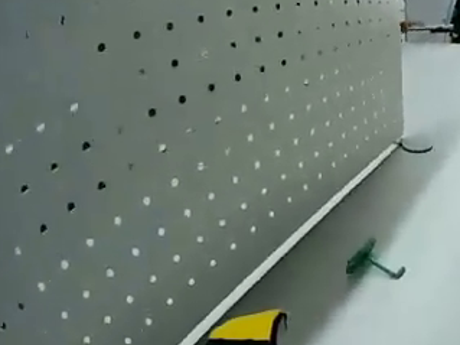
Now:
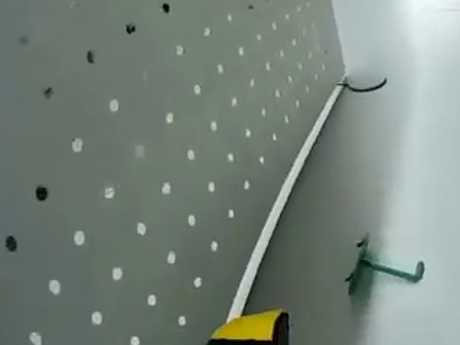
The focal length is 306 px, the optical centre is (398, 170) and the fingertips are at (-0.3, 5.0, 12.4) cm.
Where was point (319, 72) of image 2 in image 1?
[379, 129]
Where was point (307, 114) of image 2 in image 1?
[354, 164]
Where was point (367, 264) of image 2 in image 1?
[368, 258]
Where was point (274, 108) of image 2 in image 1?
[327, 153]
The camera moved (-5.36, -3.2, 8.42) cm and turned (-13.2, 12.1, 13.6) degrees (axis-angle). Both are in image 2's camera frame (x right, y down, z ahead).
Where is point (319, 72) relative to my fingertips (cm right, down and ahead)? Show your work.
Same point in image 1: (379, 129)
Lens distortion: too large to triangulate
Estimated depth ≈ 31.2 cm
Right of the camera ≈ -8.6 cm
Down from the camera ≈ -10.6 cm
From the fingertips = (right, down, depth) − fingertips = (-8.6, -10.6, 31.2) − (-0.3, 5.0, 12.4) = (-8.3, -15.6, 18.8) cm
Would closing now pinch that exact spot? no
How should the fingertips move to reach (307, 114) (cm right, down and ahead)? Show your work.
Same point in image 1: (354, 164)
Lens distortion: too large to triangulate
Estimated depth ≈ 29.2 cm
Right of the camera ≈ -9.0 cm
Down from the camera ≈ -5.6 cm
From the fingertips = (right, down, depth) − fingertips = (-9.0, -5.6, 29.2) − (-0.3, 5.0, 12.4) = (-8.7, -10.6, 16.8) cm
Would closing now pinch that exact spot? no
